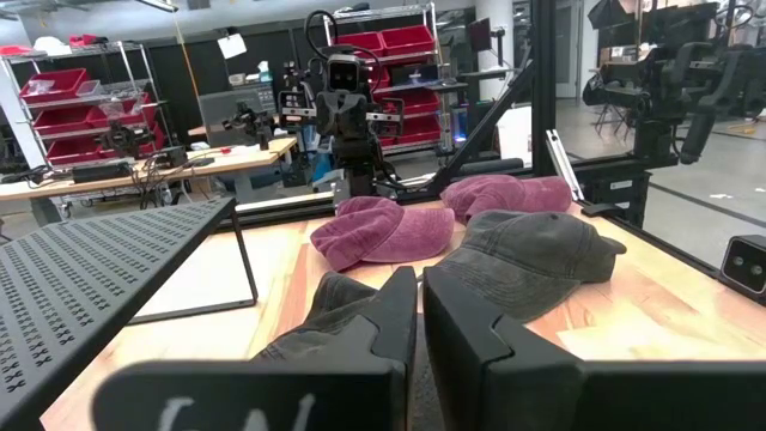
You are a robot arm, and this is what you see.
Operator: Looking at this picture, how long is the maroon hat seen at column 376, row 232?
A: 53 mm
B: 83 mm
C: 131 mm
D: 206 mm
Robot: D
Operator: How far away from the viewer does the brim seen at column 522, row 291 sit?
A: 396 mm
B: 181 mm
Robot: A
Operator: farther from camera: the maroon hat seen at column 376, row 232 or the rack seen at column 432, row 52?
A: the rack
B: the maroon hat
Robot: A
